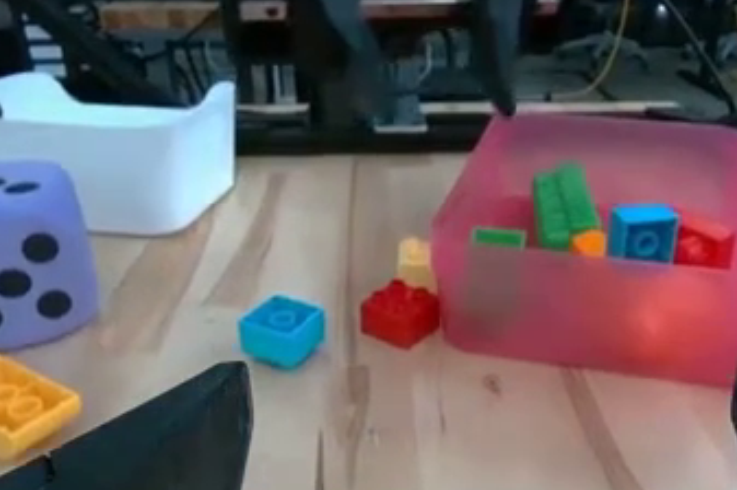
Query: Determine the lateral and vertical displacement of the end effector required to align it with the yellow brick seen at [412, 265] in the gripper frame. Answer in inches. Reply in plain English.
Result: The gripper should go 1.2 inches to the left and 3.5 inches down.
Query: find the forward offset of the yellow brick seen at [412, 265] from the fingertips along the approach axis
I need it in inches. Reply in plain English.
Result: Something like 12.2 inches.
